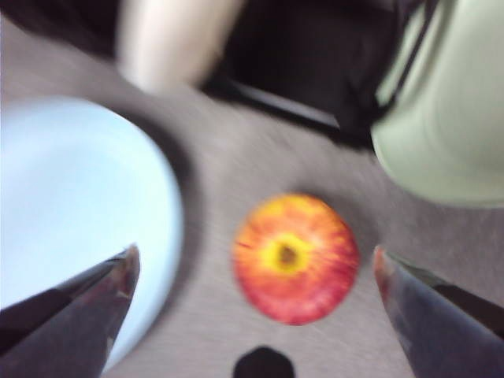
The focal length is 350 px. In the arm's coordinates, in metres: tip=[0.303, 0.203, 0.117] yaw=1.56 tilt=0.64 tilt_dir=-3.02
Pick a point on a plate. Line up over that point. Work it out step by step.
Plate: at (90, 188)
Going straight down, the gripper lands at: (267, 263)
Gap right in the image ≈ -0.142 m
Gap up in the image ≈ 0.060 m
Image right, in the arm's axes = (cos(yaw), sin(yaw)) = (cos(1.56), sin(1.56)) = (0.011, 1.000)
Image up, in the arm's axes = (-sin(yaw), cos(yaw)) = (-1.000, 0.011)
Move = gap right * image right + gap up * image up = -0.142 * (0.011, 1.000) + 0.060 * (-1.000, 0.011) = (-0.062, -0.141) m
Target = tip + move = (0.303, 0.203) + (-0.062, -0.141) = (0.241, 0.062) m
Distance to move = sqrt((-0.062)^2 + (-0.141)^2) = 0.154 m
Lined up to begin with (within 0.02 m)? 0.154 >= 0.02, so no
